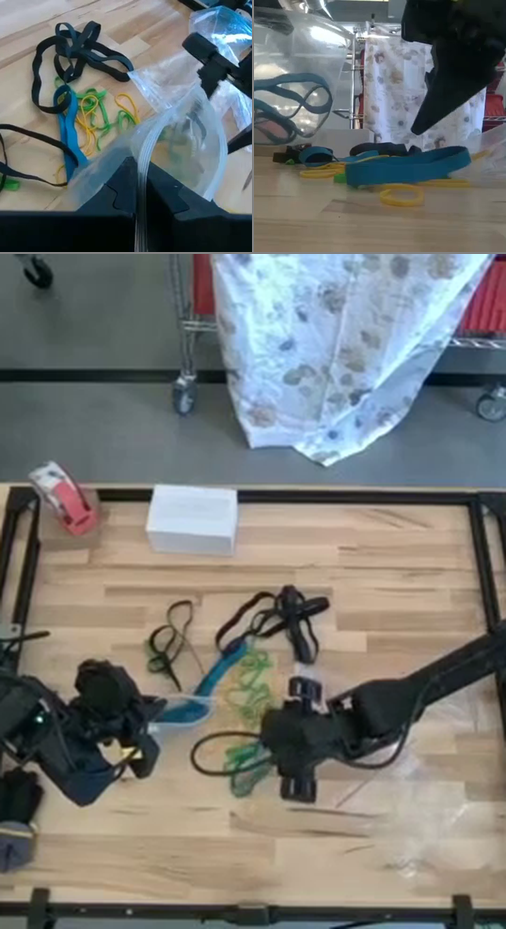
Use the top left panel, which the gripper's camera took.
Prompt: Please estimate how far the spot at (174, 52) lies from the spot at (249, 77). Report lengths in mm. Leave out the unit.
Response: 267

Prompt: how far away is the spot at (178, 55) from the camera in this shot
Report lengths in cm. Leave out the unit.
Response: 48.2

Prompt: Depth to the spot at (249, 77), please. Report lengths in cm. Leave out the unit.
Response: 24.0

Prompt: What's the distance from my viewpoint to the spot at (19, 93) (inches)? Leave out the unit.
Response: 12.8

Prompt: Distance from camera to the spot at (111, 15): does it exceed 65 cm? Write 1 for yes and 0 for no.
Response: 0

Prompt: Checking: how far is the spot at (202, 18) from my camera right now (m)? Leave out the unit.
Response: 0.548

